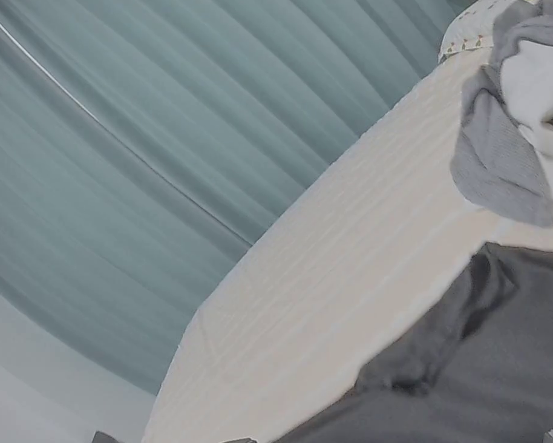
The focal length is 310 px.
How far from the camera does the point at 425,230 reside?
35.6cm

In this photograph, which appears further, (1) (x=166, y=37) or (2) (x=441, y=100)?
(1) (x=166, y=37)

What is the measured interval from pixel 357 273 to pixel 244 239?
1363 mm

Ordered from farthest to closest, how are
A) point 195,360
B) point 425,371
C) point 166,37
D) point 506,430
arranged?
point 166,37 → point 195,360 → point 425,371 → point 506,430

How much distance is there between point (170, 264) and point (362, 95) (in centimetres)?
136.0

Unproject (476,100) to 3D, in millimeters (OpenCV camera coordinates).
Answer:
(197, -138, 280)

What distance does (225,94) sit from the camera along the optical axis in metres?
1.496

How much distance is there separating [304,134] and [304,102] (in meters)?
0.148

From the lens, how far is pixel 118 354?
2235mm

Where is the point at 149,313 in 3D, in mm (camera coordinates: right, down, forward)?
(-854, 553, 2045)

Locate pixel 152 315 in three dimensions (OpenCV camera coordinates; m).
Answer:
(-0.837, 0.568, 2.051)

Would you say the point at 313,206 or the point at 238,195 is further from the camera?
the point at 238,195

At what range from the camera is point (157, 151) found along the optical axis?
1.638 metres

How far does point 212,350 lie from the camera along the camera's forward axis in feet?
2.702

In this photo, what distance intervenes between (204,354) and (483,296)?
2.776ft

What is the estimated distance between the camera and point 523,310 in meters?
0.160

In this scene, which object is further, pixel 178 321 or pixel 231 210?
pixel 178 321

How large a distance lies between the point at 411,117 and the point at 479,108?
55.2 centimetres

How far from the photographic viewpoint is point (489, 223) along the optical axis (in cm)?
26.6

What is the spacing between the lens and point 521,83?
0.700ft

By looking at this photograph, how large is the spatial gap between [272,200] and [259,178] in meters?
0.130

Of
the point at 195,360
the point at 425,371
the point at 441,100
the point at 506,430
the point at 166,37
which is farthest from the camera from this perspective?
the point at 166,37

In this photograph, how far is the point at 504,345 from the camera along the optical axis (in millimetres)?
157
